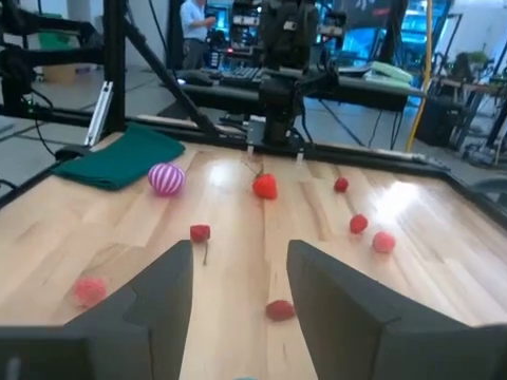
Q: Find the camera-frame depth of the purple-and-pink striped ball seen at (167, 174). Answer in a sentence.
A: The z-distance from the camera to the purple-and-pink striped ball seen at (167, 174) is 49.9 centimeters.
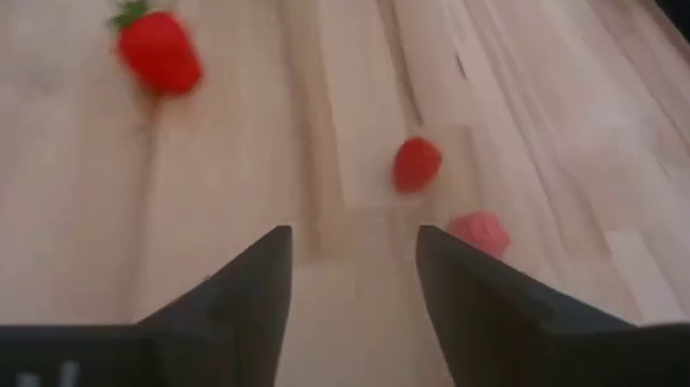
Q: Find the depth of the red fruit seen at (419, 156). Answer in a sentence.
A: The z-distance from the camera to the red fruit seen at (419, 156) is 19.2 centimeters.
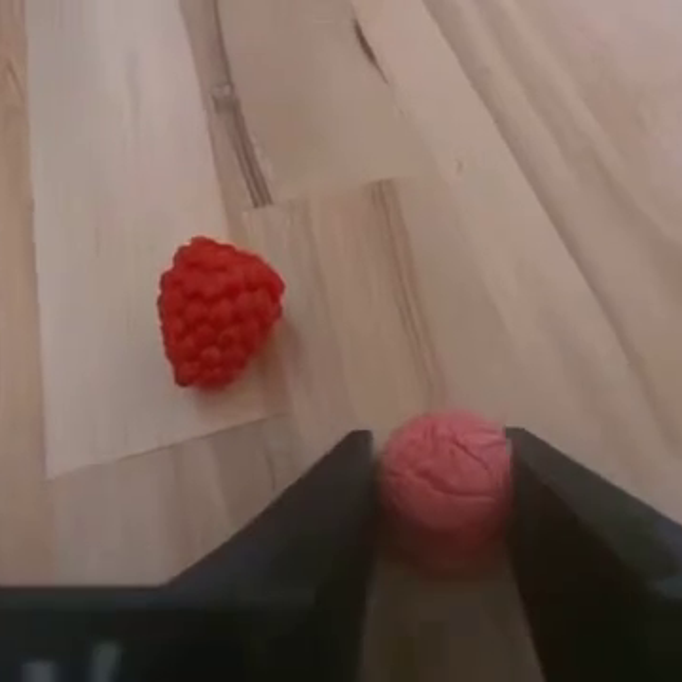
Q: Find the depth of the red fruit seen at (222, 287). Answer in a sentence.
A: The z-distance from the camera to the red fruit seen at (222, 287) is 10.4 centimeters.
